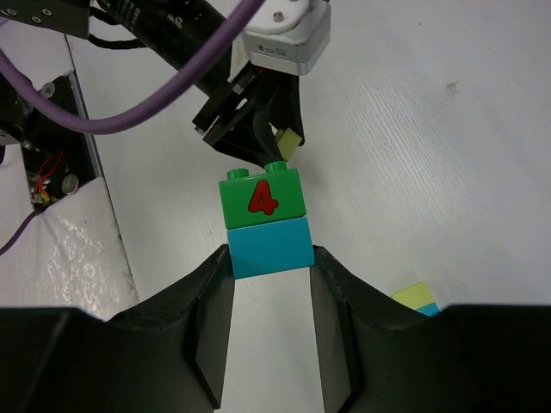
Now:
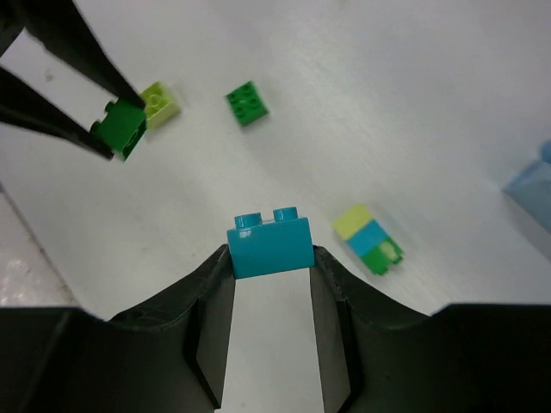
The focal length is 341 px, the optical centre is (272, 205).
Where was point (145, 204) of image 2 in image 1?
[222, 223]
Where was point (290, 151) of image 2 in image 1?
[367, 214]
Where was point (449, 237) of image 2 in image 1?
hidden
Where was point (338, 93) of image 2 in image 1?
[427, 174]
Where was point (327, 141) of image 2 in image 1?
[405, 215]
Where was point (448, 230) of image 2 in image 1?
hidden
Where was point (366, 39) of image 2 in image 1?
[465, 132]
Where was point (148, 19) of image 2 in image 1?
hidden
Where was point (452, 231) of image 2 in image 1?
hidden
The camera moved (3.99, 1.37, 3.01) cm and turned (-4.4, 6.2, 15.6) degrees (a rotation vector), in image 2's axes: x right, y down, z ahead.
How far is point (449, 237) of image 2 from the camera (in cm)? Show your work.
Same point in image 1: hidden, so can't triangulate
Estimated depth ≈ 30.1 cm
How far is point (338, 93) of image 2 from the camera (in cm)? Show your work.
Same point in image 1: (427, 174)
Lens distortion: small
Without the rotation = (427, 174) rotated by (4.4, -6.2, -15.6) degrees = (370, 115)
Disparity in x = 370 - 338 = 32 px
Pixels from centre = 370 - 272 = 98 px
Depth = (focal length * move right - pixels from centre * move ahead) / disparity = (341 * 3.99 - 98 * 3.01) / 32 = (1360.59 - 294.98) / 32 = 1065.61 / 32 = 33.3 cm
